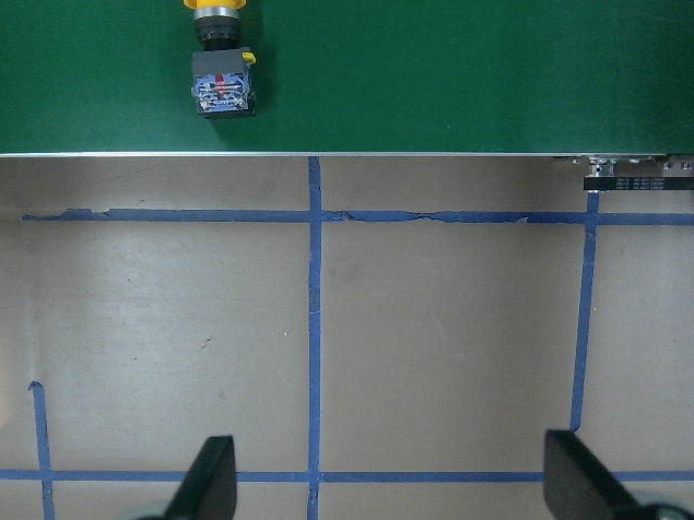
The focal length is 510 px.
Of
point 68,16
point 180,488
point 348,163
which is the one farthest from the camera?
point 348,163

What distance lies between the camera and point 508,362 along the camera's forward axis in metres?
0.455

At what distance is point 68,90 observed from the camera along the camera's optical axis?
35.0cm

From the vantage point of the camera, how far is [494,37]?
1.144 feet

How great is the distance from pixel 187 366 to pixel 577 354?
348mm

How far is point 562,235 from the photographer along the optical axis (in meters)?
0.439

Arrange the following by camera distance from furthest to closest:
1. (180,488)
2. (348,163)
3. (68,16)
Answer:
(348,163), (68,16), (180,488)

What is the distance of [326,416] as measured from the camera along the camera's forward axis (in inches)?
18.13

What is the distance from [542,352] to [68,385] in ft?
1.393

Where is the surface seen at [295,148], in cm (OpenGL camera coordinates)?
(-3.6, 7.8, -35.5)

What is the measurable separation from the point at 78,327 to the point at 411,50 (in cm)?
35.9

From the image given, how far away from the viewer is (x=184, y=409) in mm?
458

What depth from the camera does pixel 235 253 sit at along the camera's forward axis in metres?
0.439

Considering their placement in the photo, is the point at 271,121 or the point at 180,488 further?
the point at 271,121

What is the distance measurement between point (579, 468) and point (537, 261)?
34.2 centimetres

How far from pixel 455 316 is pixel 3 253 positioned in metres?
0.395

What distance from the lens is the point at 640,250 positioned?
0.441m

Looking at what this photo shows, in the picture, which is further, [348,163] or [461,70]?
[348,163]

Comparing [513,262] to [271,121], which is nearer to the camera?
[271,121]

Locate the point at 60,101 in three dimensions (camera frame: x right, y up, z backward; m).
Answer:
(-0.198, 0.110, -0.351)

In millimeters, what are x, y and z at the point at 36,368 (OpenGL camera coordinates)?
(-276, -97, -451)

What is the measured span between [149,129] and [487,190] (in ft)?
0.889

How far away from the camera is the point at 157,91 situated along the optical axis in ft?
1.150
